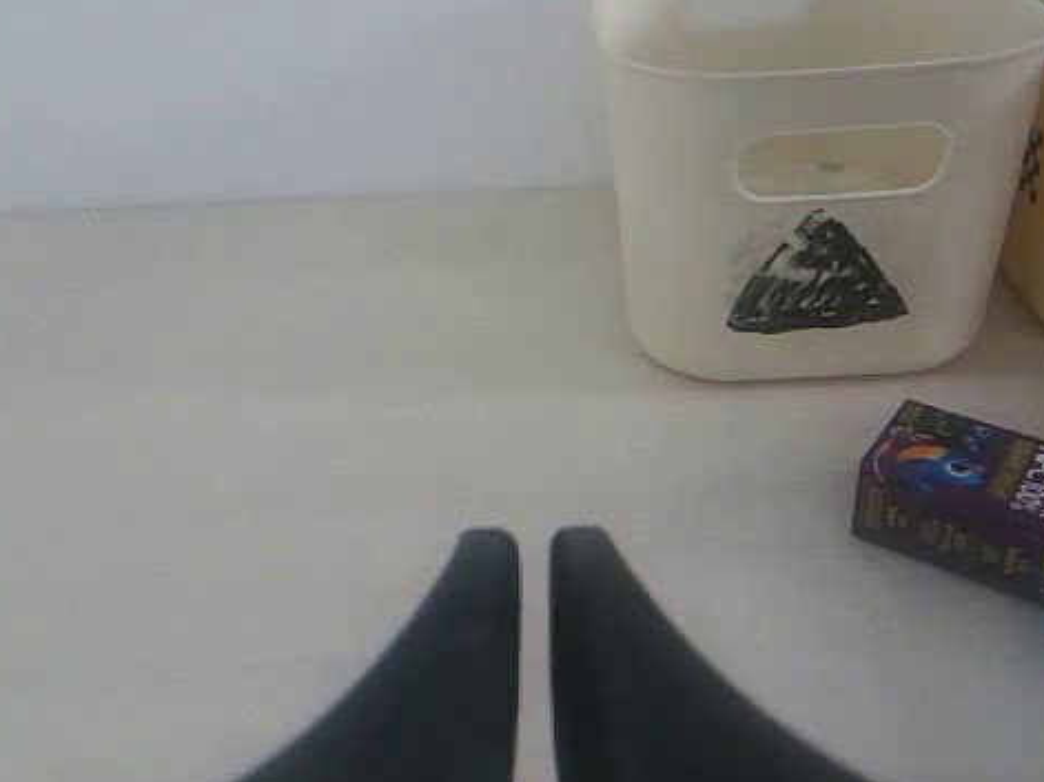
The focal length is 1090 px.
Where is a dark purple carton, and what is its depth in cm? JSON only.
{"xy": [1018, 512], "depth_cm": 35.5}
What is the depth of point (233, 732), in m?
0.346
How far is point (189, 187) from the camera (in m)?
0.714
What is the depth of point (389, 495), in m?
0.441
